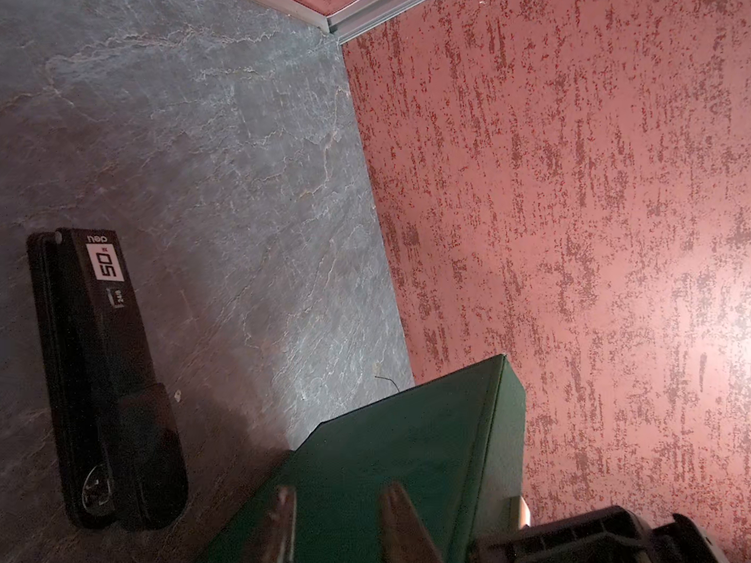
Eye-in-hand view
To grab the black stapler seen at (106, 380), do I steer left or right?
left

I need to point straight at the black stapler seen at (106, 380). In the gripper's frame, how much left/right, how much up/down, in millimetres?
110 mm left and 22 mm down

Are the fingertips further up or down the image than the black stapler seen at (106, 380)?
down

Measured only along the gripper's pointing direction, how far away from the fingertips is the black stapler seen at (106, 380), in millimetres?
~74 mm

